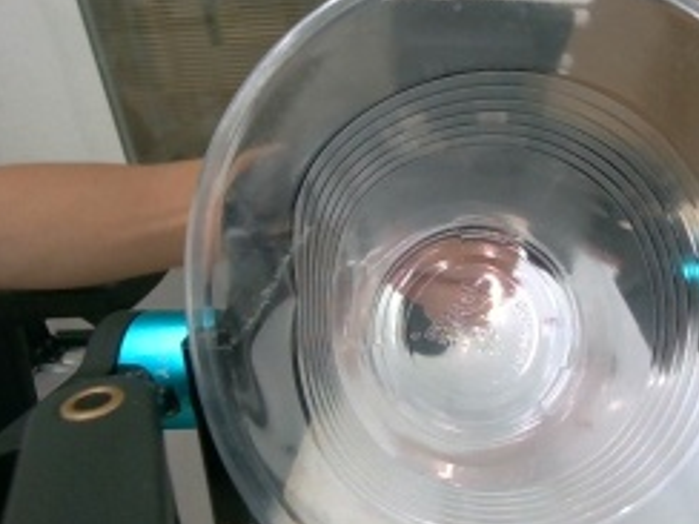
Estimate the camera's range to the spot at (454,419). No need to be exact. Estimated at 12 centimeters.
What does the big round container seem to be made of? It seems to be made of clear plastic.
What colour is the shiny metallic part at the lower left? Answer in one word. Blue
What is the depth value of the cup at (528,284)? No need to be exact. Depth: 13 centimeters.
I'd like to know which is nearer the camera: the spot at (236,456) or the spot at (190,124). The closer one is the spot at (236,456).
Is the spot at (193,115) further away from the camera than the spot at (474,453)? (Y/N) Y
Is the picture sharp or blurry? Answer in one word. Blurry
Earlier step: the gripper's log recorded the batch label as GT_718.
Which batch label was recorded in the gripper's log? The recorded batch label was GT_718.
